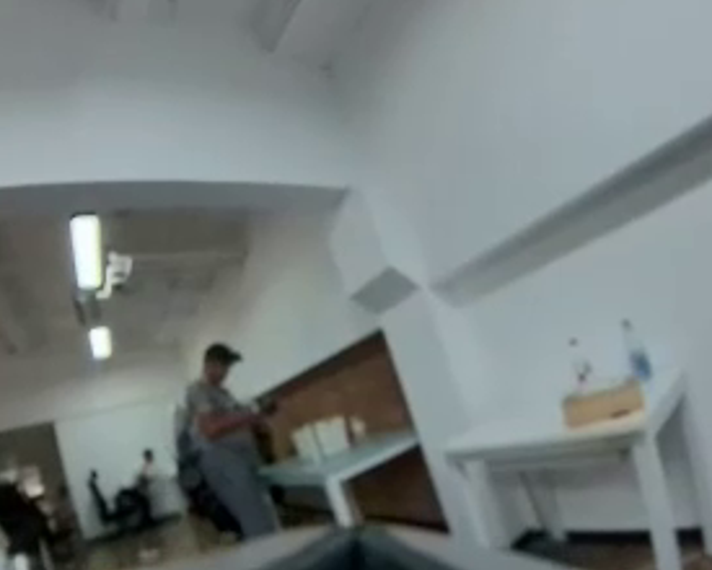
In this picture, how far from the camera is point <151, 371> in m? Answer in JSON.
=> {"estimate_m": 6.28}
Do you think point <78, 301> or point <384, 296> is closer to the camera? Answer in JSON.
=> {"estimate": "point <384, 296>"}
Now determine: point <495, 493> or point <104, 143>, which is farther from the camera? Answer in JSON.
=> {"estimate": "point <495, 493>"}
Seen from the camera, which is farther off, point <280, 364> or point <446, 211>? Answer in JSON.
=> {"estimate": "point <280, 364>"}
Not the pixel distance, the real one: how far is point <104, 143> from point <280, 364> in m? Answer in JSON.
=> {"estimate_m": 2.51}
